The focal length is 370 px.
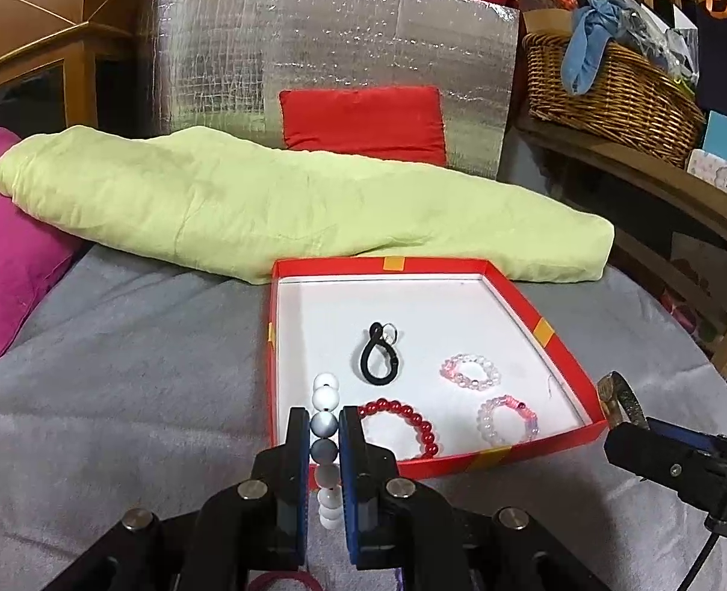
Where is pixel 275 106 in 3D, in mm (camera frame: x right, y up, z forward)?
(-212, 497, 851)

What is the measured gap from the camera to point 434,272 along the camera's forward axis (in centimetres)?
44.3

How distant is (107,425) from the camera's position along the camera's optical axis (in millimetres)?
211

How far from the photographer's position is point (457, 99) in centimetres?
88.6

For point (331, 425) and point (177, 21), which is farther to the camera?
point (177, 21)

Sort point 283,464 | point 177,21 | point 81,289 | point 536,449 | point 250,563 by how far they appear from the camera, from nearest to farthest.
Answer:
1. point 250,563
2. point 283,464
3. point 536,449
4. point 81,289
5. point 177,21

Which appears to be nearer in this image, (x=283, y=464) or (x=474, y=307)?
(x=283, y=464)

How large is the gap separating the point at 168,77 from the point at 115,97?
0.498 ft

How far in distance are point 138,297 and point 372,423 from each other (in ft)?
0.94

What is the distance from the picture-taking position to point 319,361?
30.1 centimetres

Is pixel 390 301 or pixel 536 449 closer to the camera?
pixel 536 449

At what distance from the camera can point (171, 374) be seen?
26.9 centimetres

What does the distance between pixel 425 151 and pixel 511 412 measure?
73.5cm

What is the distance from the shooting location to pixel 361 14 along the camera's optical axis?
29.33 inches

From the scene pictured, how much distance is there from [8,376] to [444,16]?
1.12 metres

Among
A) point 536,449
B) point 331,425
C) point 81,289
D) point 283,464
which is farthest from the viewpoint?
point 81,289

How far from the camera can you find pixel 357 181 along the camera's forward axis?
473 mm

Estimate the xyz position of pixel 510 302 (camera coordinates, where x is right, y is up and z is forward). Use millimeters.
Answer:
(169, -6, 400)

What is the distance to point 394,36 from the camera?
30.97 inches

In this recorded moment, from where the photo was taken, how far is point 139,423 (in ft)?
0.73

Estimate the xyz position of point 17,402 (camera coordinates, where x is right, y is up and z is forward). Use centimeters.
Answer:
(-29.0, -8.6, 19.8)

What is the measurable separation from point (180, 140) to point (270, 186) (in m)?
0.29

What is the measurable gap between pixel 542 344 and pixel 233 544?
0.35 metres
